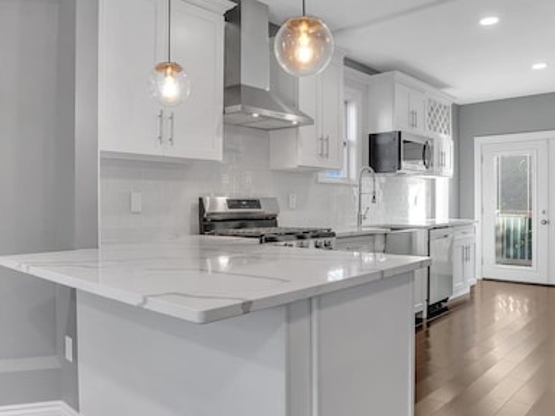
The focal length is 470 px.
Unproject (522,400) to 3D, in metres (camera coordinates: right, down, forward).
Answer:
(1.37, 1.08, 2.64)

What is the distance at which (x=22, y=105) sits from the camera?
99.8 inches

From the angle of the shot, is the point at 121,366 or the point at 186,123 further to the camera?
the point at 186,123

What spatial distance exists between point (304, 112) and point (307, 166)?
17.6 inches

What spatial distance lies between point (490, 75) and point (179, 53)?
4.06 metres

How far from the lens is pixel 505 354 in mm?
3416

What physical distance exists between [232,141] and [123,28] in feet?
4.30

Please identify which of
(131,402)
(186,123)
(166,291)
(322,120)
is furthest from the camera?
(322,120)

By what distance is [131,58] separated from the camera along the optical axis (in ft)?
8.88

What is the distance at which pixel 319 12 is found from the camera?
3751 mm

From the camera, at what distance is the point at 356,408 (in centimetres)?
160

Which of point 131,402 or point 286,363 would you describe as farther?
point 131,402

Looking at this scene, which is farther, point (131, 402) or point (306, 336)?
point (131, 402)

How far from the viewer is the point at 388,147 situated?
5.06m

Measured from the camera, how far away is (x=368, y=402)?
1.65 meters

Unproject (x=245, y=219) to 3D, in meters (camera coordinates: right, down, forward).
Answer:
(-0.25, 0.09, 3.69)

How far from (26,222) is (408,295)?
1989mm

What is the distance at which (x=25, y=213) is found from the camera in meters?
2.53

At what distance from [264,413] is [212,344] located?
0.28m

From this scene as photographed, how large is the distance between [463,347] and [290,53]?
272 cm

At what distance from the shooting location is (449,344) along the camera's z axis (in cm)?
367

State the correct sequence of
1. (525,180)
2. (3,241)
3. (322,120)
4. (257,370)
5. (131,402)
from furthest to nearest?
(525,180) → (322,120) → (3,241) → (131,402) → (257,370)

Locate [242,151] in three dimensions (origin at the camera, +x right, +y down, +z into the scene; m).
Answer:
(-0.28, -0.46, 3.84)
